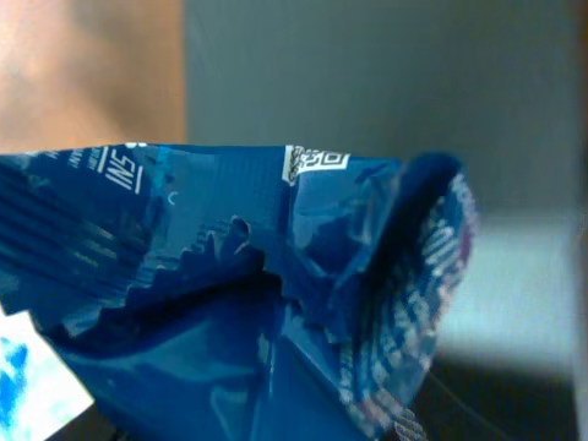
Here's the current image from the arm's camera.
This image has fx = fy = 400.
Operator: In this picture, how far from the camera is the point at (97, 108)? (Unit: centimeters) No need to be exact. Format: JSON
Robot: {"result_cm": 40}
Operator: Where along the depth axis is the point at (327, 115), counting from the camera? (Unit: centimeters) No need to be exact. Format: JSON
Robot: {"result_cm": 25}
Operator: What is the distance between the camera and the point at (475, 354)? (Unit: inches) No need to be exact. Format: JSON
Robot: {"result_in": 11}
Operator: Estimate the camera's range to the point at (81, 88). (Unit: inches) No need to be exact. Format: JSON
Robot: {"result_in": 16}
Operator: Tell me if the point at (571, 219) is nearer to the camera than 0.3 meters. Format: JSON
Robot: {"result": true}
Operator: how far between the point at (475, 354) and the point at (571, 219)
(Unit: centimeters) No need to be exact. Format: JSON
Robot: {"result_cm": 12}
